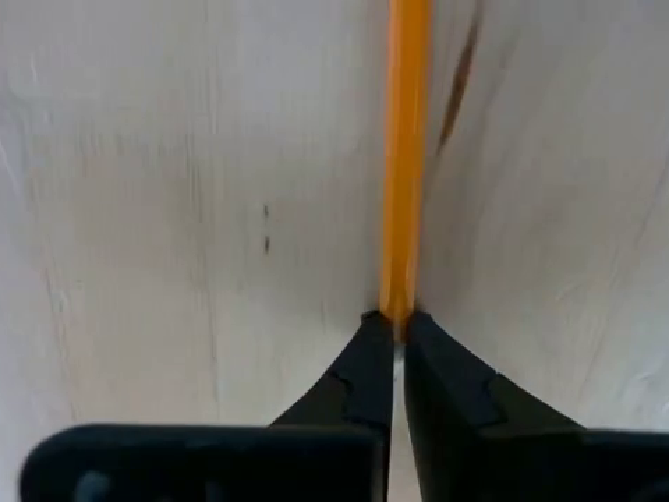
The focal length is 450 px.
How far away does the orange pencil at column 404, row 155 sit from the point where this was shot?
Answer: 9cm
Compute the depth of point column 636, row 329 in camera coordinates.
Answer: 9cm
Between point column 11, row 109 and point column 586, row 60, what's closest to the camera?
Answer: point column 586, row 60
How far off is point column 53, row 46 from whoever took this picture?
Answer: 9cm
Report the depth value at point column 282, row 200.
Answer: 9cm
